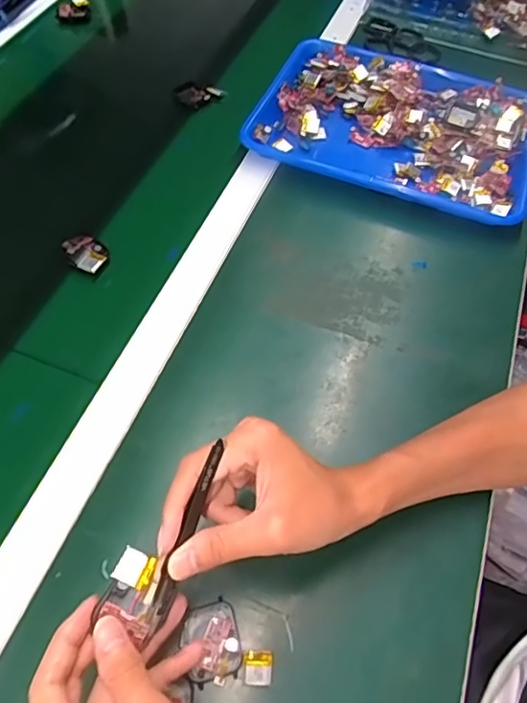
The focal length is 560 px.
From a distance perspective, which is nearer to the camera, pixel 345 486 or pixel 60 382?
pixel 345 486

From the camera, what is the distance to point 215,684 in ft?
1.248

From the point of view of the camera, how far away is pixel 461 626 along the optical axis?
15.60 inches

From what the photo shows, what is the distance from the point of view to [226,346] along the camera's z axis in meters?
0.508

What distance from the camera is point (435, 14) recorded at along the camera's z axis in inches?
32.26

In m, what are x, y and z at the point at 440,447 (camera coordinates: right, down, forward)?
(0.126, 0.068, 0.396)

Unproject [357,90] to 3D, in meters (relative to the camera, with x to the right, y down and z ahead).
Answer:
(0.120, -0.332, 0.683)

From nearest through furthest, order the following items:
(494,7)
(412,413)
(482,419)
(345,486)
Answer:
(345,486)
(482,419)
(412,413)
(494,7)

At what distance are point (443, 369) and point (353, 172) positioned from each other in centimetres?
24.4

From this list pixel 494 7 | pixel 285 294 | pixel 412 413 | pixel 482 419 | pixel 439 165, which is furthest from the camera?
pixel 494 7

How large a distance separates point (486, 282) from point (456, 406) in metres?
0.147

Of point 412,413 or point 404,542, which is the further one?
point 412,413

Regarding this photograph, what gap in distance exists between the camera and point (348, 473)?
0.373 m

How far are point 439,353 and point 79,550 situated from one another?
345 mm

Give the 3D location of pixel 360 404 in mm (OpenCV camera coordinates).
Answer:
(85, 46, 487)

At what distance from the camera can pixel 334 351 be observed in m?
0.513

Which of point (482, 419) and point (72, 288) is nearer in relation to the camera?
point (482, 419)

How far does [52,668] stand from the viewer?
312 millimetres

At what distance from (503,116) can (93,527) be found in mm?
635

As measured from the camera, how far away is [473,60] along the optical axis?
77.7cm

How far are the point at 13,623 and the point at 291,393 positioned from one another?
0.261 m

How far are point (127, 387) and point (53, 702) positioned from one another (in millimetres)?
241

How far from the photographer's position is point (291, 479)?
0.347 metres
